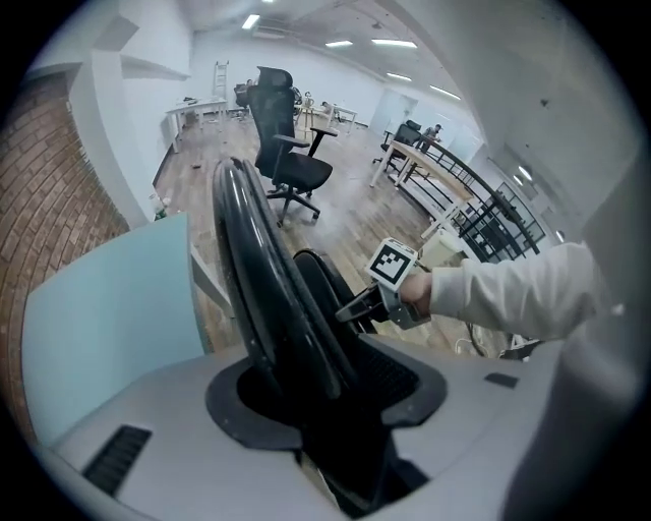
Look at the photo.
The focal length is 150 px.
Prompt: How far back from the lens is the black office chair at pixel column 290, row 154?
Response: around 1.253 m

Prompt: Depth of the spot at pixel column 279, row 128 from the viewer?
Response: around 0.996 m

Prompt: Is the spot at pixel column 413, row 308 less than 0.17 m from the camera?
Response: no

